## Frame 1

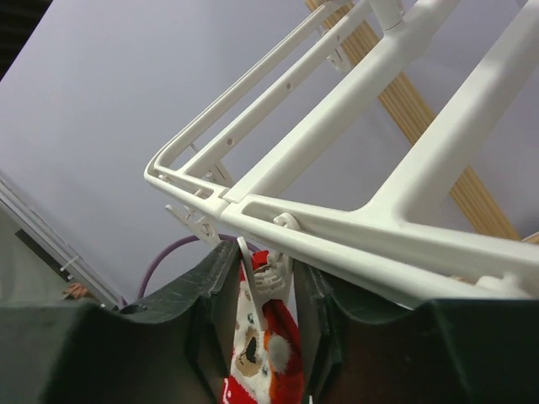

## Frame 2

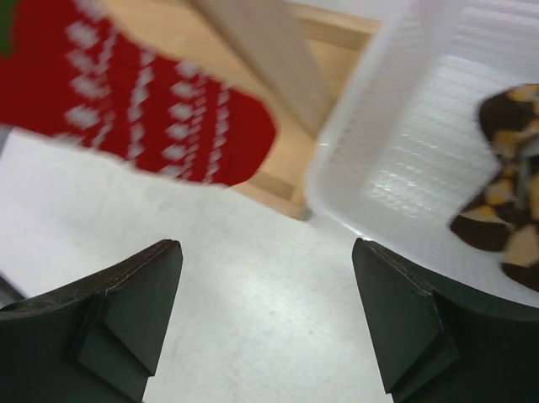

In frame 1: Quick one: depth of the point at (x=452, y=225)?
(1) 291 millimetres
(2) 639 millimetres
2
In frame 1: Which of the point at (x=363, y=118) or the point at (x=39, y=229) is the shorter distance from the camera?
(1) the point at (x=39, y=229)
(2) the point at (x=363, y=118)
2
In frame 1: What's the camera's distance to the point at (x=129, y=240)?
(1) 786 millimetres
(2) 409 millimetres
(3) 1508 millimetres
1
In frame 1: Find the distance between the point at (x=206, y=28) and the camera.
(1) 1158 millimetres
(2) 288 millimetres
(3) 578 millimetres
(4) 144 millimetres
3
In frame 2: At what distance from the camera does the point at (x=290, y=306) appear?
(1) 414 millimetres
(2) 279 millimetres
1
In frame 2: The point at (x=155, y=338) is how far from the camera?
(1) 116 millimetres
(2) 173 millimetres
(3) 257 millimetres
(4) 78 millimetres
1
